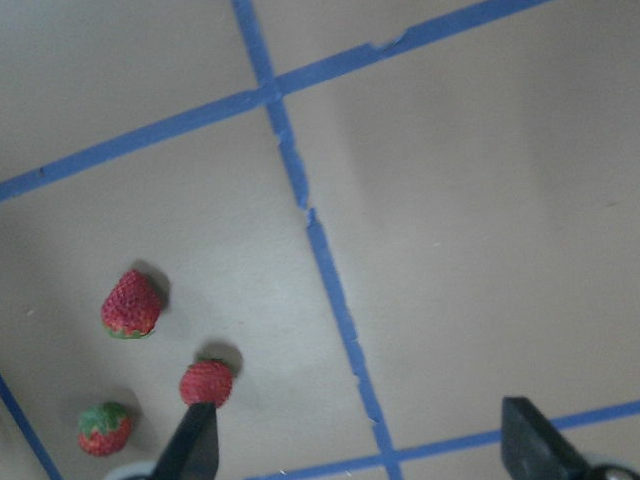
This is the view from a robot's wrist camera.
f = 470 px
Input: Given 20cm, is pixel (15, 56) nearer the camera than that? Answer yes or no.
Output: no
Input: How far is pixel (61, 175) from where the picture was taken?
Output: 26.1cm
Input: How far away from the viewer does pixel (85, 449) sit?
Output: 29.0cm
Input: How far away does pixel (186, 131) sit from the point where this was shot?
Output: 24.7cm
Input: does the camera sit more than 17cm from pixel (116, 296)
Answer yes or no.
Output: yes
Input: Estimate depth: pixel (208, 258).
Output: 26.9cm
